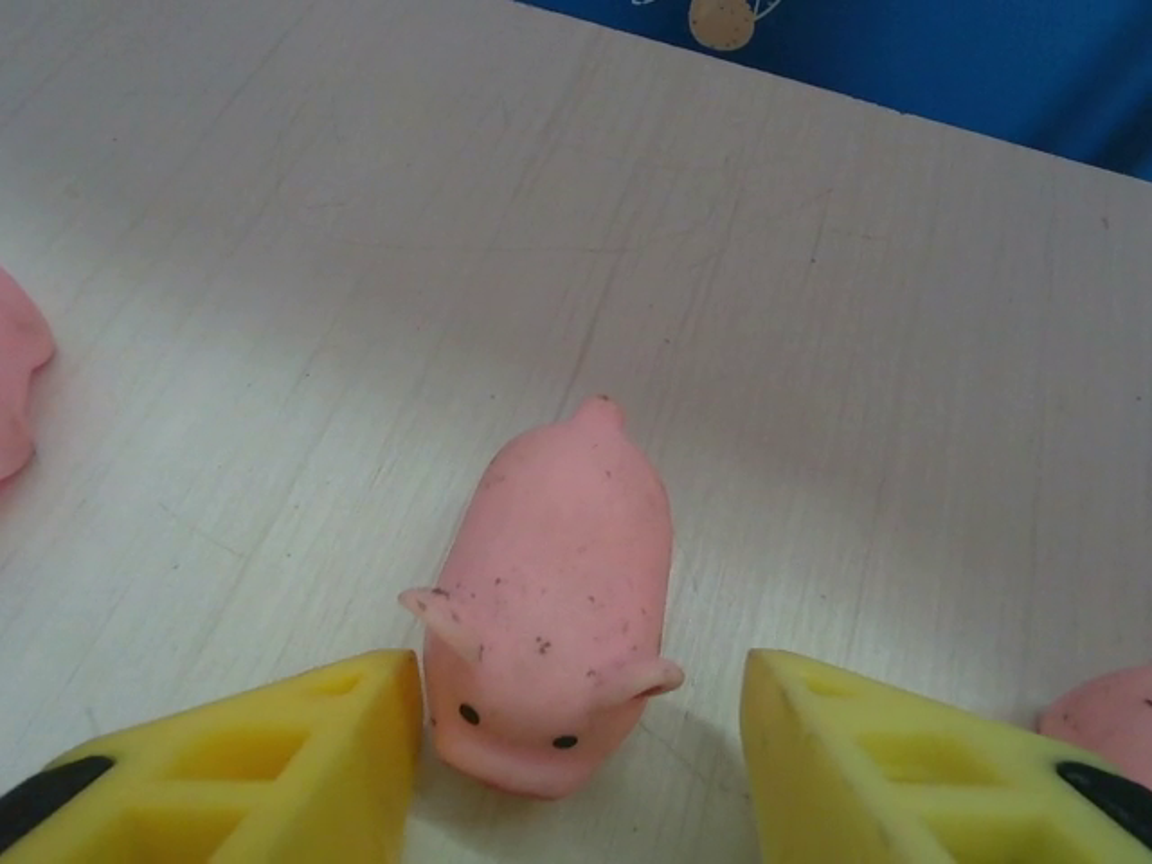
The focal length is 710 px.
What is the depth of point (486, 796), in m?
0.10
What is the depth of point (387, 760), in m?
0.08
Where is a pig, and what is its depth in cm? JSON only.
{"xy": [542, 616], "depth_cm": 7.9}
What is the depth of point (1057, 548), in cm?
11.3
